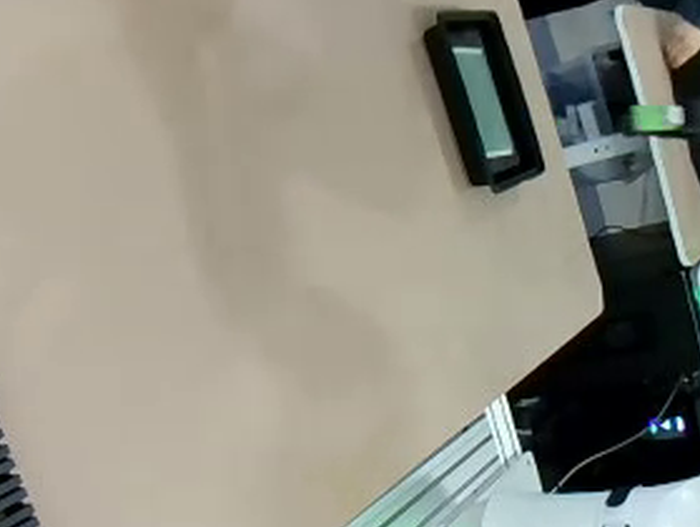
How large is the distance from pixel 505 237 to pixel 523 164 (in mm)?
87

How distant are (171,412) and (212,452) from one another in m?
0.039

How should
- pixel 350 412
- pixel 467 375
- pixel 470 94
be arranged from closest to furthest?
pixel 350 412, pixel 467 375, pixel 470 94

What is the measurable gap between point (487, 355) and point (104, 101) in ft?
1.504

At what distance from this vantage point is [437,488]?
1.003m

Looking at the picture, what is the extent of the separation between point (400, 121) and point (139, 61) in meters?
0.300

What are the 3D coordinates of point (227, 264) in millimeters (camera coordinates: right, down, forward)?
(-83, 0, 610)

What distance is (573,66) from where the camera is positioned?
2.309m

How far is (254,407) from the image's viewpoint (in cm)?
60.2

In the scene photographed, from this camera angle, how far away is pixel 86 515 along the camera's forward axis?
478 mm

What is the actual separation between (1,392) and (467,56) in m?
0.632

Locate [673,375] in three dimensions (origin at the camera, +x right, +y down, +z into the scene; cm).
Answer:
(82.5, 28.1, 221.3)

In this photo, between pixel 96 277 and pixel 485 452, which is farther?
pixel 485 452

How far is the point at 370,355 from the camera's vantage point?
0.716 m

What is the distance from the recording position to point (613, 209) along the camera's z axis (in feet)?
9.579

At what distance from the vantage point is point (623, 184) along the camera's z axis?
2.875m

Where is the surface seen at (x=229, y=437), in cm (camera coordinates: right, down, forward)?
(-7.9, 11.1, 57.8)

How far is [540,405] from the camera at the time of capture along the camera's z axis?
8.398 feet

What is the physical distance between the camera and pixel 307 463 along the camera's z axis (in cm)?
62.9

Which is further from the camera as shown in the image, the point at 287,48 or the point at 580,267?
the point at 580,267

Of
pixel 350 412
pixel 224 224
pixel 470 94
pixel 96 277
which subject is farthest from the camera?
pixel 470 94

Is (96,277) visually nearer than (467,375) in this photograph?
Yes

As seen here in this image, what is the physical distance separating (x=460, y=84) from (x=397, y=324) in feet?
0.889
